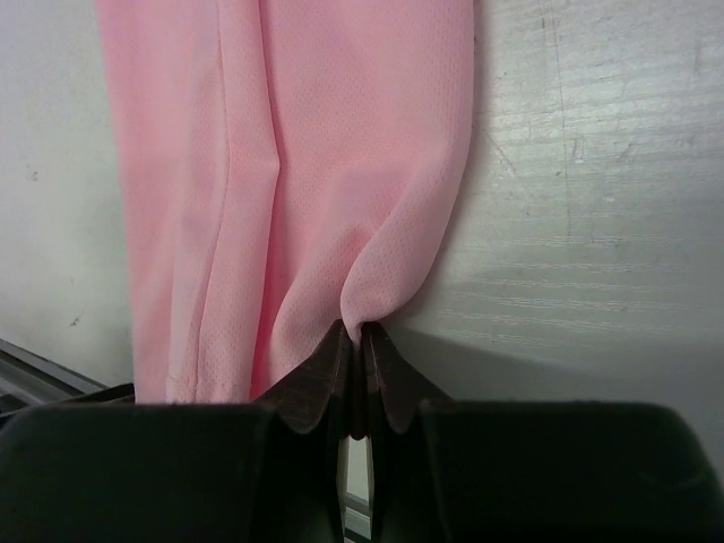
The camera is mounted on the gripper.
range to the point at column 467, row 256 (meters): 0.126
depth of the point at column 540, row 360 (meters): 0.118
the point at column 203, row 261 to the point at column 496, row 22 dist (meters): 0.136
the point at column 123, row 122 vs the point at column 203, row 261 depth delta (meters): 0.035
